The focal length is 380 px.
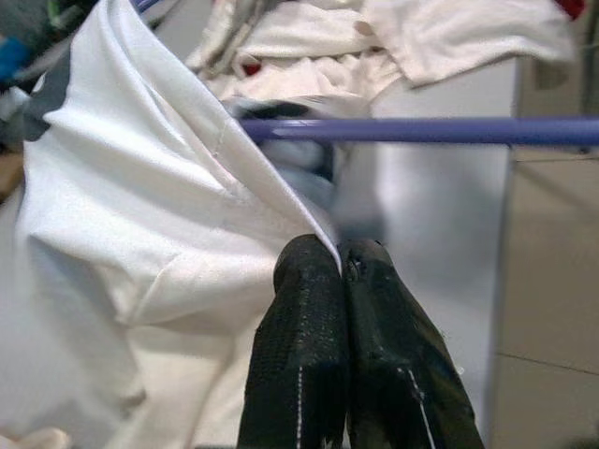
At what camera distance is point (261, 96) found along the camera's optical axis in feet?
1.32

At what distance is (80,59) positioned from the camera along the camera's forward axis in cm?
16.3

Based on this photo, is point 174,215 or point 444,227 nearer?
point 174,215

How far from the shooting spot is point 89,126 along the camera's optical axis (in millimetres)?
150

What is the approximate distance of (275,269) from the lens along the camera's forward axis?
8.3 cm

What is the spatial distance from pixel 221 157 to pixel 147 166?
1.29 inches

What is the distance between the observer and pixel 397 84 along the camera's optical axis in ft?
1.12

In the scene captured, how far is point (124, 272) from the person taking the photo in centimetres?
13.6

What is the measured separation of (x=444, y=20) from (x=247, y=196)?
0.32 m

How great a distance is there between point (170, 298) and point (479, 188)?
0.712 ft

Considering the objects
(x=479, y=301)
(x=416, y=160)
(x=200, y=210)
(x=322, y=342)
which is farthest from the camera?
(x=416, y=160)

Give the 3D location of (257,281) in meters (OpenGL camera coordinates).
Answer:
(-0.014, -0.016, -0.112)

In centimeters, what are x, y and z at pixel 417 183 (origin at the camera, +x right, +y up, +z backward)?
(8.4, 3.1, -28.1)

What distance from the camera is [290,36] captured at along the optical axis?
427 mm

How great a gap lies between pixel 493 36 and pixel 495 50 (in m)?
0.02

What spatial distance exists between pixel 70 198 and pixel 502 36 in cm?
34.8

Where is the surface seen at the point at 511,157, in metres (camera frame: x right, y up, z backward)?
(0.145, 0.048, -0.266)

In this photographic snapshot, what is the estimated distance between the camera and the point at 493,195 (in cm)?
25.2

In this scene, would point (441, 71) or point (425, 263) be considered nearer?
point (425, 263)

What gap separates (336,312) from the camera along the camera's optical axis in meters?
0.07

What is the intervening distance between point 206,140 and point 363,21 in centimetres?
33.0

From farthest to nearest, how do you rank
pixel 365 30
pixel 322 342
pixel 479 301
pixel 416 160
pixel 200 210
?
pixel 365 30, pixel 416 160, pixel 479 301, pixel 200 210, pixel 322 342

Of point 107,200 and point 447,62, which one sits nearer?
point 107,200
